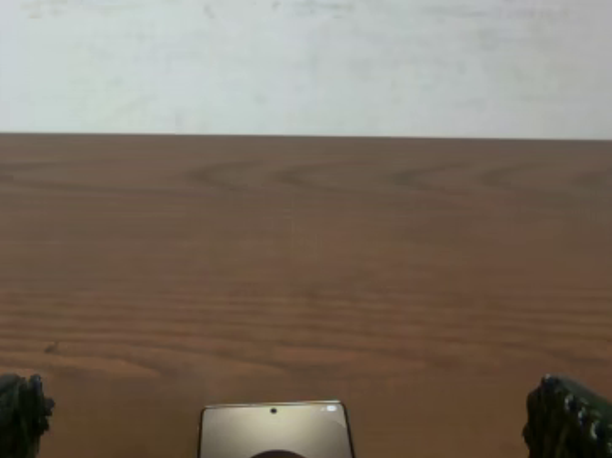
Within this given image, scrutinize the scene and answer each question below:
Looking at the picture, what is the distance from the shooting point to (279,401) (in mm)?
301

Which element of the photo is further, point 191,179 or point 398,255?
point 191,179

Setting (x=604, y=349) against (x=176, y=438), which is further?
(x=604, y=349)

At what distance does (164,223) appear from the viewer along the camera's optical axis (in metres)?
0.442

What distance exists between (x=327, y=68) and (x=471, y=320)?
329mm

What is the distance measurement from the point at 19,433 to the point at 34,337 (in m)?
0.263

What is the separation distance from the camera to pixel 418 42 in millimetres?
579

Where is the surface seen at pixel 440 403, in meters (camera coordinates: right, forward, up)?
(0.074, 0.307, -0.096)

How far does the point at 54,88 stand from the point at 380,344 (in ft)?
1.430

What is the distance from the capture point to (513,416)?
302 millimetres

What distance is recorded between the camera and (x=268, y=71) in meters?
0.575

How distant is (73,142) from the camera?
0.559m

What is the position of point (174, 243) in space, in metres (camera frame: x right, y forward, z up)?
(-0.102, 0.420, -0.011)

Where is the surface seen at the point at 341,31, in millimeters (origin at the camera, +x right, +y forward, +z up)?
(36, 563, 205)

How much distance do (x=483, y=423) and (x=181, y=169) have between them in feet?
1.150

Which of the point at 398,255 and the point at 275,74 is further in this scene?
the point at 275,74

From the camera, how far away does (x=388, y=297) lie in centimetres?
38.1

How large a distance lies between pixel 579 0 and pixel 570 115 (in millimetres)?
131

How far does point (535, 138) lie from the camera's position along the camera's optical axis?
63.3 centimetres

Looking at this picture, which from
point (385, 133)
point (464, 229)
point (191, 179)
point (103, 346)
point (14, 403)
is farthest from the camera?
point (385, 133)

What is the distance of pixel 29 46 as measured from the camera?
0.534 metres

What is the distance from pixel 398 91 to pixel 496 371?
365 mm

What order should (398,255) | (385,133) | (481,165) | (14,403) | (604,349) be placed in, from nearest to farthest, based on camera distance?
(14,403), (604,349), (398,255), (481,165), (385,133)
